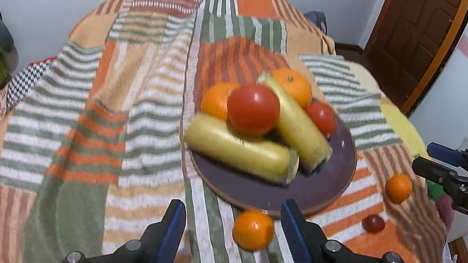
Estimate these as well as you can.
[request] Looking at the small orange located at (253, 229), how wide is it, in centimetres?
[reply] 3.4 centimetres
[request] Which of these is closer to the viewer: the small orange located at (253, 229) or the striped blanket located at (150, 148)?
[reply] The small orange
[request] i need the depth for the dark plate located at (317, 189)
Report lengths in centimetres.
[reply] 20.3 centimetres
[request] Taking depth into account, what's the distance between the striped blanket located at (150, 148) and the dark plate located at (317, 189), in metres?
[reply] 0.184 metres
